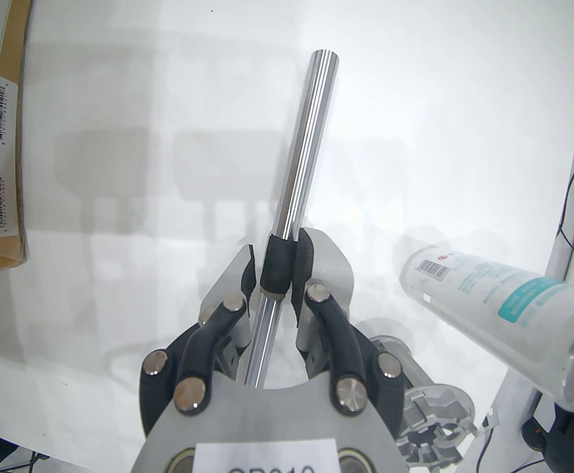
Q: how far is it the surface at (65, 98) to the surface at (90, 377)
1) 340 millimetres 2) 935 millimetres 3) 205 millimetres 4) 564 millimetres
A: 3)
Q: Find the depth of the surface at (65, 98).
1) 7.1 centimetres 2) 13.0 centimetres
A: 2)
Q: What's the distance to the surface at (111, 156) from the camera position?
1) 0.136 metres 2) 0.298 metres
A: 1)
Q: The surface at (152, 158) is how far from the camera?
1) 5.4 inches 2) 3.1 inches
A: 1)
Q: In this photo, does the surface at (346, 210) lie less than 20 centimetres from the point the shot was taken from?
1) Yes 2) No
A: 1)
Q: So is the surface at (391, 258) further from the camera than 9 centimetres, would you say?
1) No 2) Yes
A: 2)
